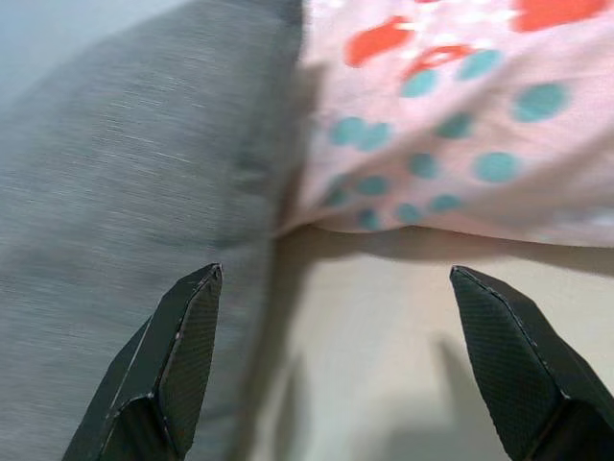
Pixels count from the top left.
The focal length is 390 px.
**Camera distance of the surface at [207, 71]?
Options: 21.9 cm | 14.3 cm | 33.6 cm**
14.3 cm

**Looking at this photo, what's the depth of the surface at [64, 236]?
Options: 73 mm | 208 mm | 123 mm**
123 mm

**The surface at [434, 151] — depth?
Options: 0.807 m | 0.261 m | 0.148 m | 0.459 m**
0.148 m

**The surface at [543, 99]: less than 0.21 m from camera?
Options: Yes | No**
Yes

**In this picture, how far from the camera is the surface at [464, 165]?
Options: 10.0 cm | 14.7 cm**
14.7 cm

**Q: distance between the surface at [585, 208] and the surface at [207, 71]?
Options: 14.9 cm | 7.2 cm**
14.9 cm

